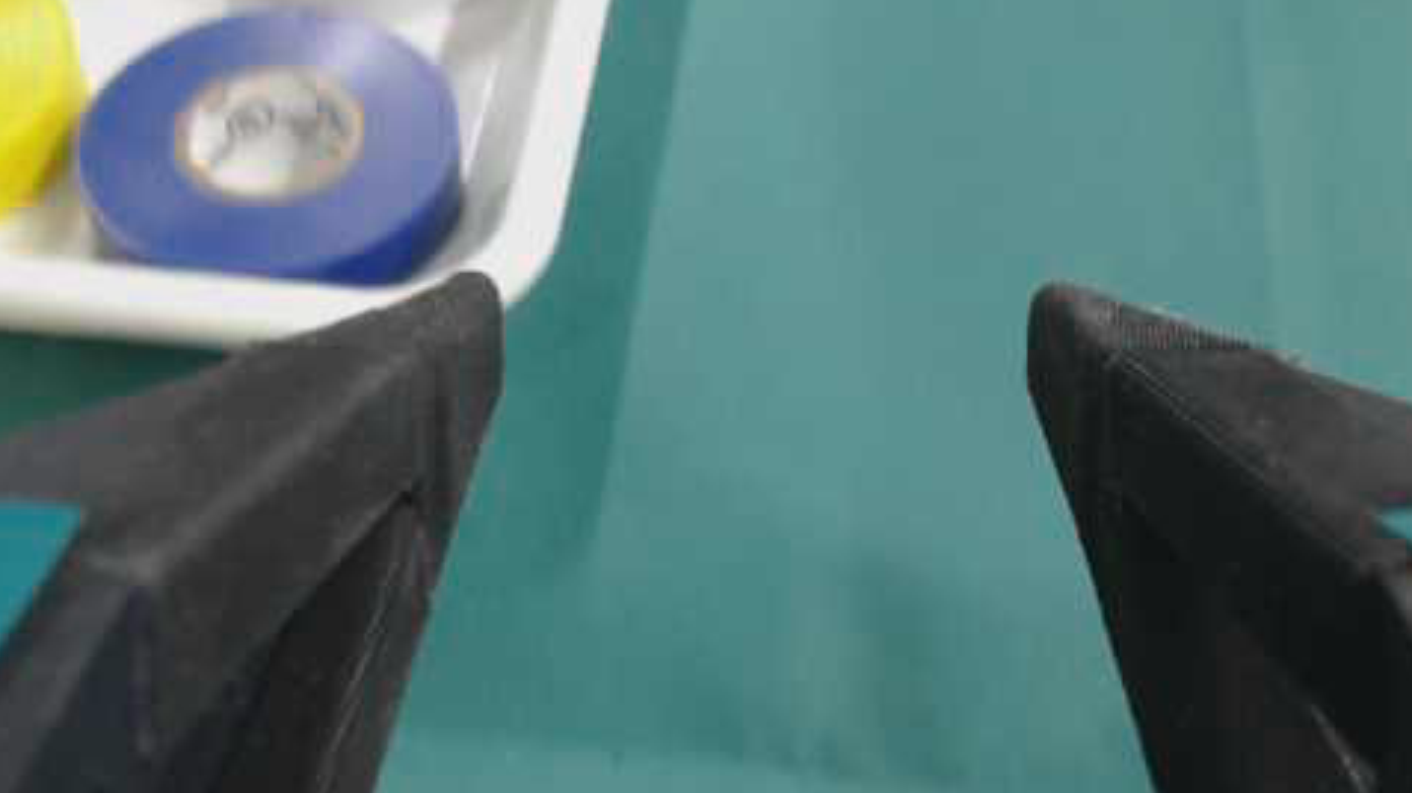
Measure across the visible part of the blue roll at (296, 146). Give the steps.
True size ≈ 7.4 cm
Opposite edges: (78, 146), (457, 146)
Size in the image = 457 - 78 = 379 px
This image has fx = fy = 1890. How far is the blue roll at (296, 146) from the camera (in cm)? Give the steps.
Depth = focal length × true size / size in the image = 1890 × 7.4 / 379 = 36.9 cm
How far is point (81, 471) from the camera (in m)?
0.11
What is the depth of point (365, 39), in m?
0.40
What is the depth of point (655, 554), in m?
0.34
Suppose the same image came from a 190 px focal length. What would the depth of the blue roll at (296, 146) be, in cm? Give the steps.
Depth = focal length × true size / size in the image = 190 × 7.4 / 379 = 3.7 cm
